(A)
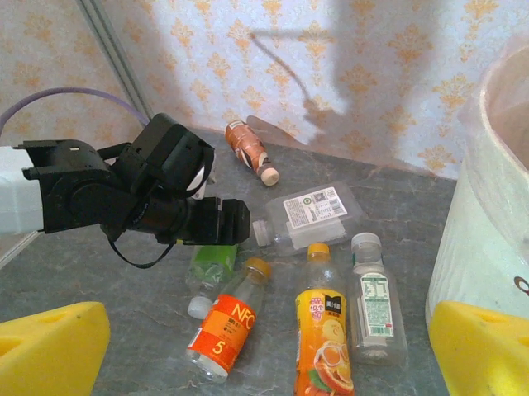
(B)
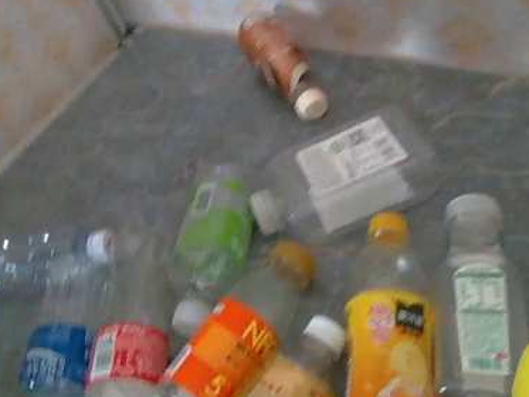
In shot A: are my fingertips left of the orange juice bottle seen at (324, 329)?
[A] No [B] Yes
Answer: B
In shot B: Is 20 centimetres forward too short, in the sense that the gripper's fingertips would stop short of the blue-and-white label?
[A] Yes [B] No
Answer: A
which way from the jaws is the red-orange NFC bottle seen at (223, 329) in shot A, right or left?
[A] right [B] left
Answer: B
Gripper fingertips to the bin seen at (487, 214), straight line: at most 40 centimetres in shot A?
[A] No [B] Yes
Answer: B
